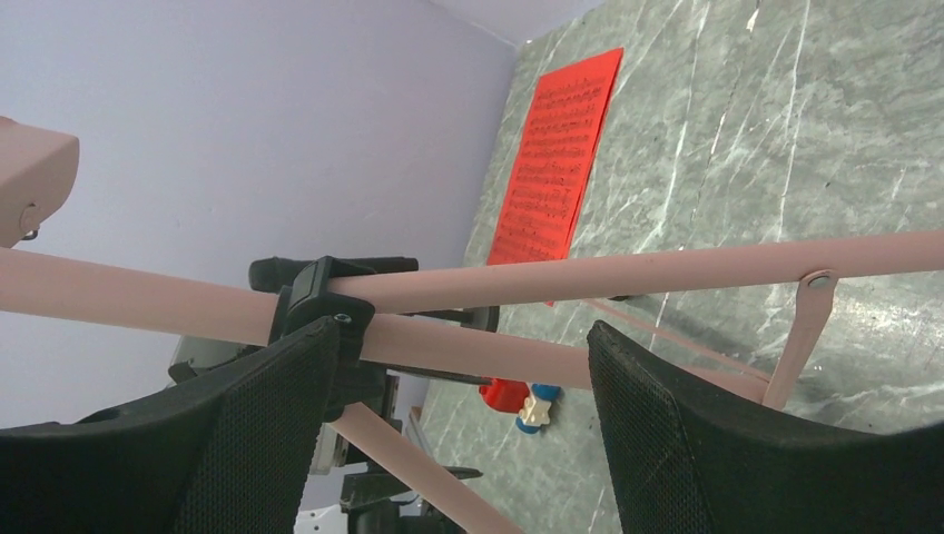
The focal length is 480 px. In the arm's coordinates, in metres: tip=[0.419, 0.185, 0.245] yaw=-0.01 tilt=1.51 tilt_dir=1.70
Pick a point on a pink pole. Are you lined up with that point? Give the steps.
Pink pole: pixel (896, 253)
Going straight down, the gripper lands at: (910, 410)
Gap right in the picture: about 0.068 m (measured in the arm's xy plane; from this camera angle, the point appears left of the landing spot)
Gap up in the picture: about 0.019 m
Picture right, in the arm's axes = (cos(yaw), sin(yaw)) = (cos(-0.01), sin(-0.01)) = (1.000, -0.010)
Picture up, in the arm's axes = (-sin(yaw), cos(yaw)) = (0.010, 1.000)
Move = gap right * picture right + gap up * picture up = 0.068 * (1.000, -0.010) + 0.019 * (0.010, 1.000) = (0.068, 0.018) m
New position = tip + move = (0.419, 0.185) + (0.068, 0.018) = (0.487, 0.203) m
Distance to move = sqrt(0.068^2 + 0.018^2) = 0.070 m
Lined up (within 0.02 m)? 0.070 >= 0.02, so no
